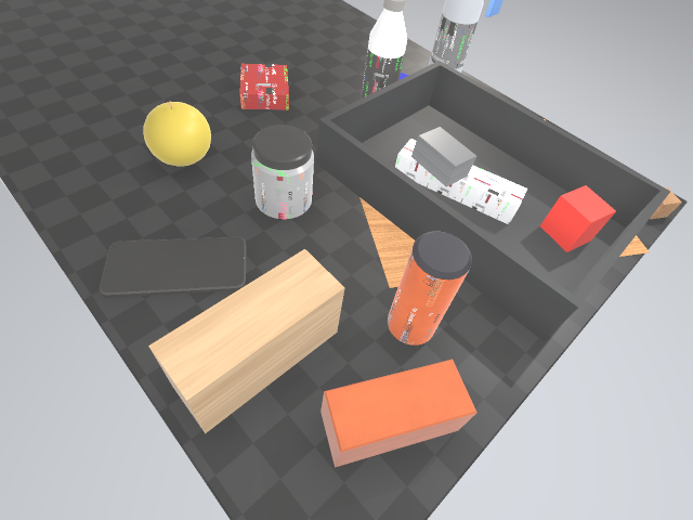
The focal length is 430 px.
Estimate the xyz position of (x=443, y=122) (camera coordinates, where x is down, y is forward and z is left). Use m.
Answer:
(-0.226, 0.717, -0.160)

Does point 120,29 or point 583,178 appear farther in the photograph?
point 120,29

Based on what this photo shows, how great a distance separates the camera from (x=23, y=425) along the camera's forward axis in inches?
46.80

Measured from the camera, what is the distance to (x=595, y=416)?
1368 millimetres

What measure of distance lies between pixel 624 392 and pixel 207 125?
1520 mm

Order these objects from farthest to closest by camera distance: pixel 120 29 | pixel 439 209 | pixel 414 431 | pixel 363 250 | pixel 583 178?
pixel 120 29 > pixel 583 178 > pixel 363 250 > pixel 439 209 > pixel 414 431

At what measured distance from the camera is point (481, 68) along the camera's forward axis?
2612 millimetres

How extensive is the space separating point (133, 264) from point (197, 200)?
0.399 ft

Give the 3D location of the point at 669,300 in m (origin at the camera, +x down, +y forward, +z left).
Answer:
(0.157, 1.681, -1.252)

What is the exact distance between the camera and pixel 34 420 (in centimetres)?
119.8

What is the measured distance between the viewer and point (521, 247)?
56.7cm

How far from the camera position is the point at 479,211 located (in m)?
0.600

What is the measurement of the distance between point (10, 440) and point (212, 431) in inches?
44.92

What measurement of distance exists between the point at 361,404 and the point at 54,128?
586 millimetres

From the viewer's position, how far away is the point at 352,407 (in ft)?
1.198

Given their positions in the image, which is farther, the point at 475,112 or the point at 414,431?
the point at 475,112

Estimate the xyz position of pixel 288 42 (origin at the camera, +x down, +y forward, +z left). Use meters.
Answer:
(-0.415, 0.829, 0.111)

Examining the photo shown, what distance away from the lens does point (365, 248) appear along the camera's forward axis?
1.784 ft

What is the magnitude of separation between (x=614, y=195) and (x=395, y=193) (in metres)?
0.314

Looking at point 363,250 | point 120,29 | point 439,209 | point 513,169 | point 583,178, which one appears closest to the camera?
point 439,209

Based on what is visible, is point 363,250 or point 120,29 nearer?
point 363,250

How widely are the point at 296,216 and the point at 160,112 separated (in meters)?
0.213

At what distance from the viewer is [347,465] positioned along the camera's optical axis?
1.282ft
